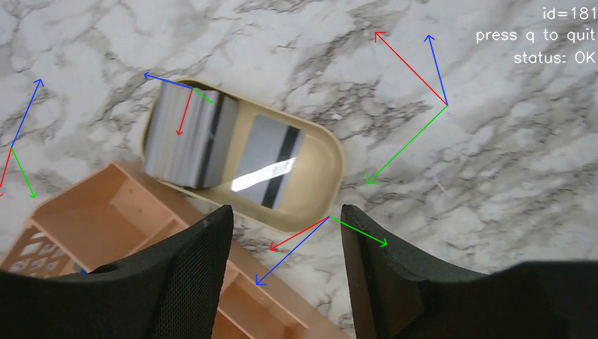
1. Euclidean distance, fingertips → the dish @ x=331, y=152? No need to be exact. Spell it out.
One hundred sixty-five millimetres.
